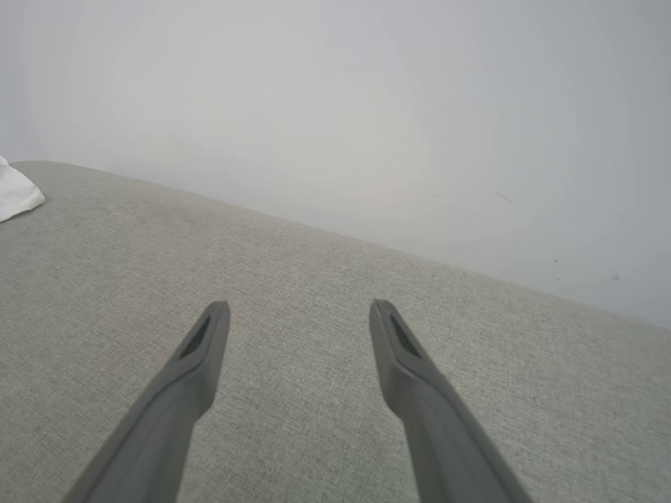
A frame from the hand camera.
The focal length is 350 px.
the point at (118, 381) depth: 0.188 metres
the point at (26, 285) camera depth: 0.239 metres
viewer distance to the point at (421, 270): 0.319 metres
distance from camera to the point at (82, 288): 0.241 metres
